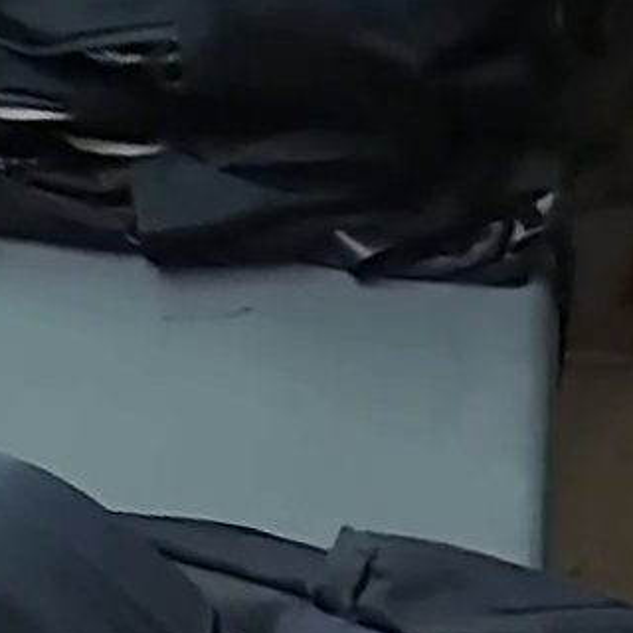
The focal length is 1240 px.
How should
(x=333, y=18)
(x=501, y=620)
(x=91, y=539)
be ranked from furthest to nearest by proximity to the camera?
(x=333, y=18) > (x=501, y=620) > (x=91, y=539)

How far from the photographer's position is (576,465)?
164.7cm

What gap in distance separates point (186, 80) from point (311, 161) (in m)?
0.081

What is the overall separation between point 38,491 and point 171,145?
1.377 feet

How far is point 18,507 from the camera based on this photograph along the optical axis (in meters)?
0.340

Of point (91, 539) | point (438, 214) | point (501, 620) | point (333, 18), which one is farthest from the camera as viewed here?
point (438, 214)

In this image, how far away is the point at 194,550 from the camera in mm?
413

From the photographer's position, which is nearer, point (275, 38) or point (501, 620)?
point (501, 620)

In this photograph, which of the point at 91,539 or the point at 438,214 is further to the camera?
the point at 438,214

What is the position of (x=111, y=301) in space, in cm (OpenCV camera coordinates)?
(-12.0, -0.9, 72.5)

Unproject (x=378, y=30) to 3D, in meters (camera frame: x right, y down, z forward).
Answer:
(0.031, -0.145, 0.643)

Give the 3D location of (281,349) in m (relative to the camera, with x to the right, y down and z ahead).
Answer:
(-0.020, 0.019, 0.706)

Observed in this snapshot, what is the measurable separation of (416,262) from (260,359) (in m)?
0.104

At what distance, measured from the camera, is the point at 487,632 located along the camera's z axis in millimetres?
375

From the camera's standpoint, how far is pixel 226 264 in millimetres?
721

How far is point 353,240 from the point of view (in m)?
0.709

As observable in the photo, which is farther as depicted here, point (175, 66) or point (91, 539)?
point (175, 66)

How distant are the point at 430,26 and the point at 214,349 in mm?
214

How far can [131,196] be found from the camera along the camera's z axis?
735 mm

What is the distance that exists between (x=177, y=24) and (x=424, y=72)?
141 millimetres

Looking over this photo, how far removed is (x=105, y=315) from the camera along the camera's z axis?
2.365 feet

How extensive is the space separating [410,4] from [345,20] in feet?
0.111

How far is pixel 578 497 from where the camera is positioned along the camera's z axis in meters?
1.629
